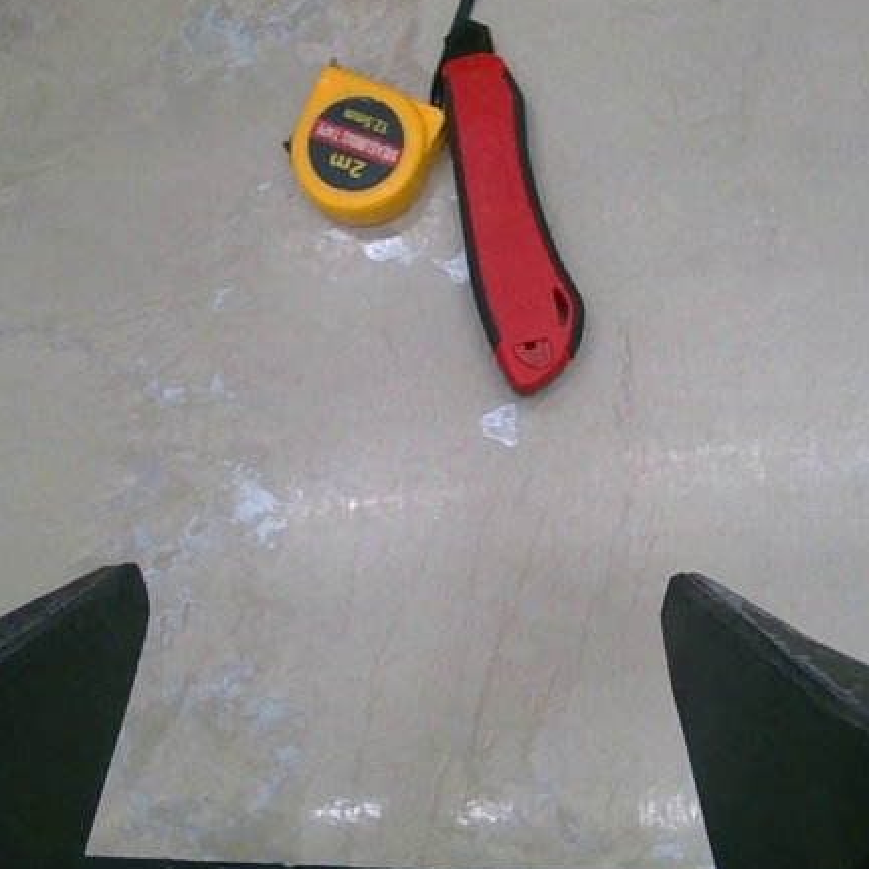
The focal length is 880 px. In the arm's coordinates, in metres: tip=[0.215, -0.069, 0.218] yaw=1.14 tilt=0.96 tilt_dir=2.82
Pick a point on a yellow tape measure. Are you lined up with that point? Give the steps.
Yellow tape measure: pixel (366, 140)
Spot straight below the gripper: (501, 561)
Offset right in the picture: about -0.053 m
Offset up in the picture: about 0.170 m
Picture right, in the arm's axes = (cos(yaw), sin(yaw)) = (cos(1.14), sin(1.14)) = (0.418, 0.909)
Picture up, in the arm's axes = (-sin(yaw), cos(yaw)) = (-0.909, 0.418)
Move = offset right * picture right + offset up * picture up = -0.053 * (0.418, 0.909) + 0.170 * (-0.909, 0.418) = (-0.177, 0.023) m
Target = tip + move = (0.215, -0.069) + (-0.177, 0.023) = (0.038, -0.046) m
Length of the move = sqrt((-0.177)^2 + 0.023^2) = 0.178 m
Lined up (within 0.02 m)? 0.178 >= 0.02, so no
